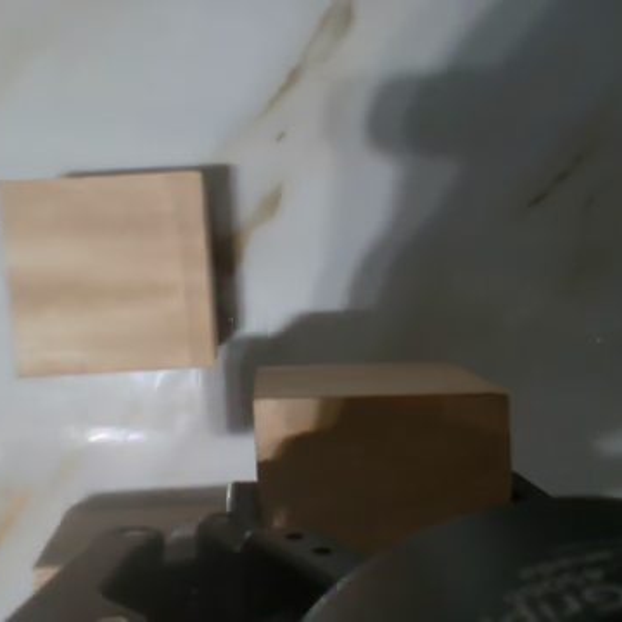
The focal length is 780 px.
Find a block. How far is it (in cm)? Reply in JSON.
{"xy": [106, 234], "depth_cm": 22.9}
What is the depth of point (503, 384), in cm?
29.2
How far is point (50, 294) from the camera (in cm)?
23.1
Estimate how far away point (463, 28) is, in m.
0.28
